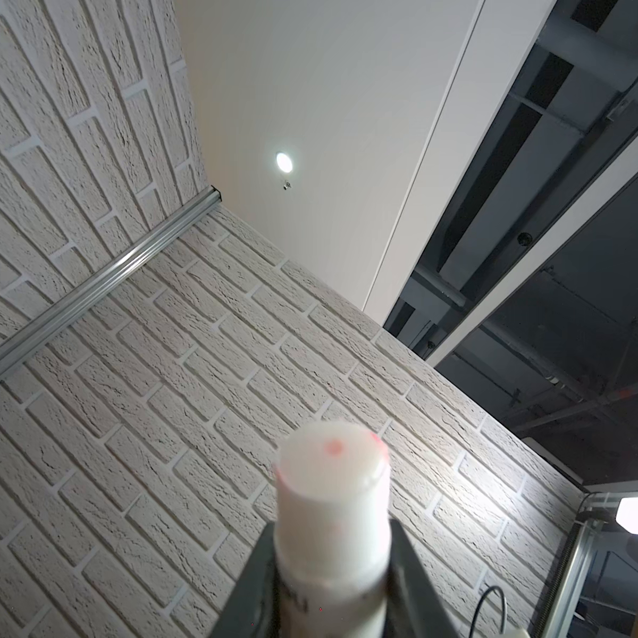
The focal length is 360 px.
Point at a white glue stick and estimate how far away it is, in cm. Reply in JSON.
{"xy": [332, 532], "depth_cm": 6.5}
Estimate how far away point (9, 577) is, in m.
0.53
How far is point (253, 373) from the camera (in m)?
0.69
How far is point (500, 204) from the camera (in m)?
1.91
